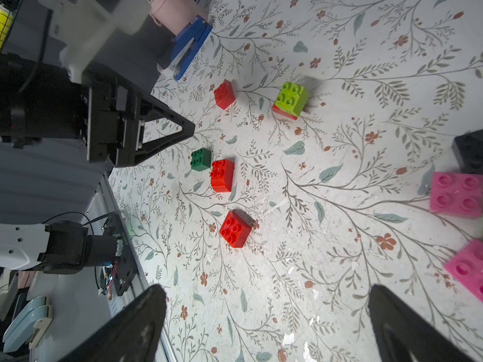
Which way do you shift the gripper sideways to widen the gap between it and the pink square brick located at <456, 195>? left
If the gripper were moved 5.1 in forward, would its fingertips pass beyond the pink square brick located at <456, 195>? yep
